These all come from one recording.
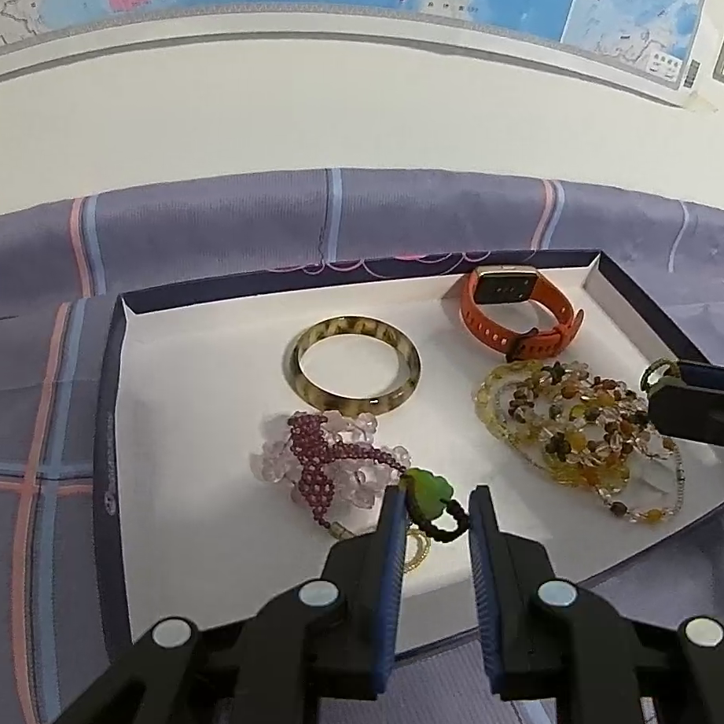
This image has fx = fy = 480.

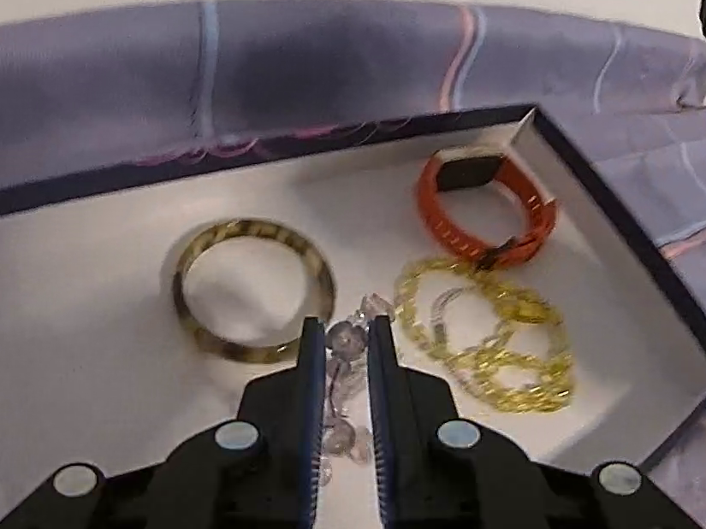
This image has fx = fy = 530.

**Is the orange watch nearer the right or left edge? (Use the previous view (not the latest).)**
Right

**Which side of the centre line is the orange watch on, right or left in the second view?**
Right

